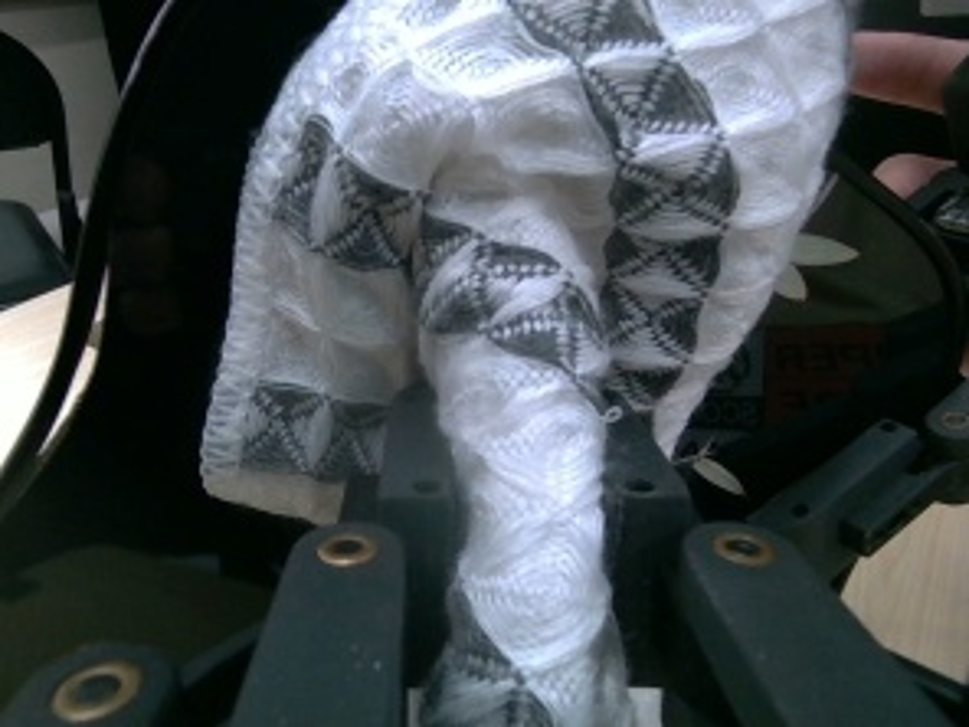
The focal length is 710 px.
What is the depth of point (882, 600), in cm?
31.8
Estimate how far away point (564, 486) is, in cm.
7.7
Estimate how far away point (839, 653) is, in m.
0.057
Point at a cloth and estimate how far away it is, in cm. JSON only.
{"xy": [535, 165], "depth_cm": 8.2}
